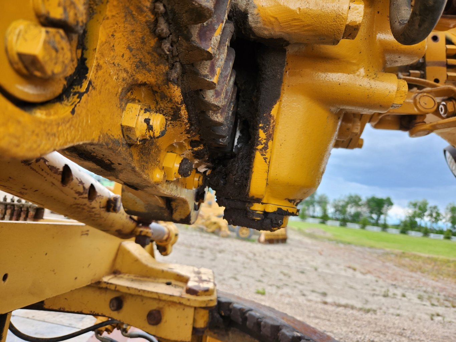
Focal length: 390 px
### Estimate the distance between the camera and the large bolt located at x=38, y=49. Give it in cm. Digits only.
27.3

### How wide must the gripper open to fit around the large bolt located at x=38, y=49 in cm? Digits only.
4.8

